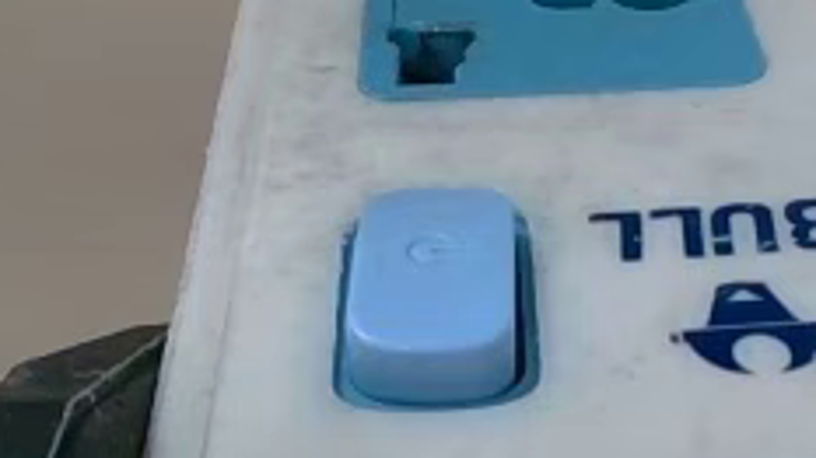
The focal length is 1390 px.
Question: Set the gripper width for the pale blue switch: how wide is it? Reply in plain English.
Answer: The physical width of the pale blue switch comes out to 11 millimetres.

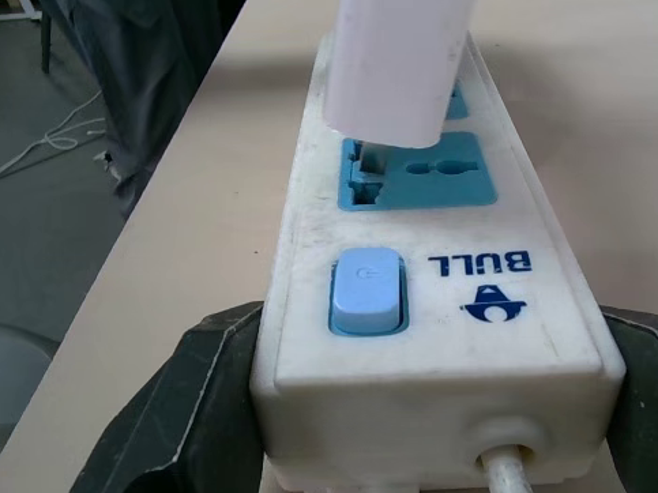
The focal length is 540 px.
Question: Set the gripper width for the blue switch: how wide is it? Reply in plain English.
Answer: The physical width of the blue switch comes out to 11 millimetres.

